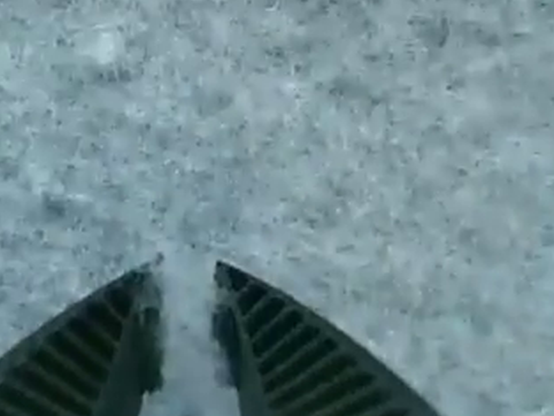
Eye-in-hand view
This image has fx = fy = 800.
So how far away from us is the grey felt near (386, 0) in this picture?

130 millimetres

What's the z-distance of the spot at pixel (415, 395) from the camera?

97 millimetres

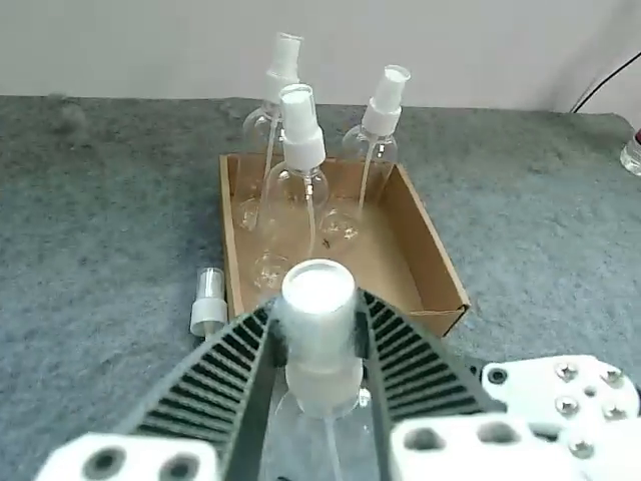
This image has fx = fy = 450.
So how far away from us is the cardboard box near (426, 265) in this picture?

334 millimetres

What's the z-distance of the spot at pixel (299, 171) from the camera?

246 millimetres

